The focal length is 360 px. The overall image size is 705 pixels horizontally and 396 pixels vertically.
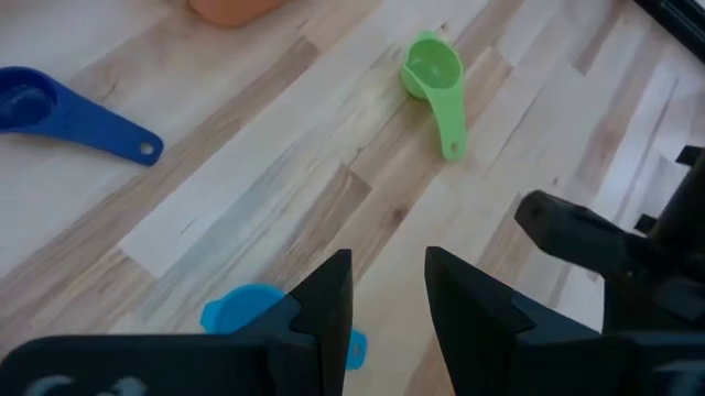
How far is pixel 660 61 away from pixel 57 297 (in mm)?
836

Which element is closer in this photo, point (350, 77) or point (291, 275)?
point (291, 275)

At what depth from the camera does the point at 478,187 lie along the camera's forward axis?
404mm

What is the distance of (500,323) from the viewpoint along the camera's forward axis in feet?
0.204

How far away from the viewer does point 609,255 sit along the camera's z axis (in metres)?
0.177

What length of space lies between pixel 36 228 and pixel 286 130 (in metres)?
0.212

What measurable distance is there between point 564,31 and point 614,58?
93 millimetres

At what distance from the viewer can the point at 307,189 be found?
0.340 meters

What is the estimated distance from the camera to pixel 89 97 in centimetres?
30.2

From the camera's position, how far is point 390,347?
12.64 inches

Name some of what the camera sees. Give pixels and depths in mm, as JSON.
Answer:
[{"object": "green cup", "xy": [433, 75], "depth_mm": 412}]

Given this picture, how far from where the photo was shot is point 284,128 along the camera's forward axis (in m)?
0.351

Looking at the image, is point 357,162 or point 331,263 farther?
point 357,162

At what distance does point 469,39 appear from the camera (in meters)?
0.466

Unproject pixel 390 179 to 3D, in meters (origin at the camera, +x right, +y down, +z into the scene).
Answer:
(0.036, -0.023, 0.372)

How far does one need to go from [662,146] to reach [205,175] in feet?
2.033

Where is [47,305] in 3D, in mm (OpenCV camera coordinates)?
(-220, 74, 252)

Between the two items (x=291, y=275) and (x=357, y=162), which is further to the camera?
(x=357, y=162)
